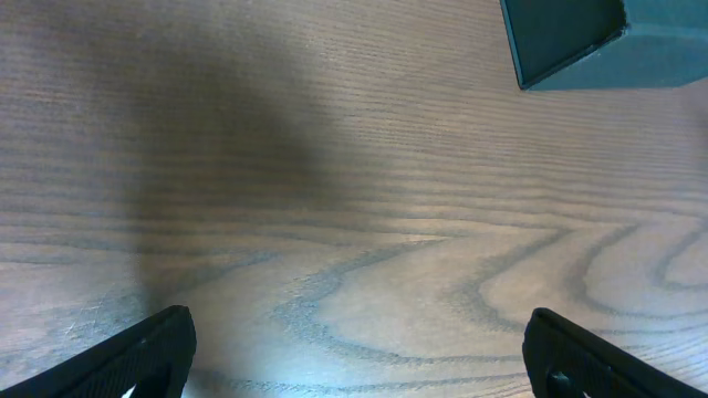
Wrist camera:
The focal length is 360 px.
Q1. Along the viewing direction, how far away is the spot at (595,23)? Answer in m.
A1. 0.218 m.

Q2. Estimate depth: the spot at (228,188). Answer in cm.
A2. 19.3 cm or so.

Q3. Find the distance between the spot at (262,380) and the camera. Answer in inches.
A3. Roughly 7.3 in from the viewpoint.

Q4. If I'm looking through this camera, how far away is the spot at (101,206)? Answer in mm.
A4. That's 172 mm.

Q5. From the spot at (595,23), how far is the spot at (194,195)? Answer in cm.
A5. It comes to 25.6 cm.

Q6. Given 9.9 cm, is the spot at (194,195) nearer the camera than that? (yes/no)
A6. No

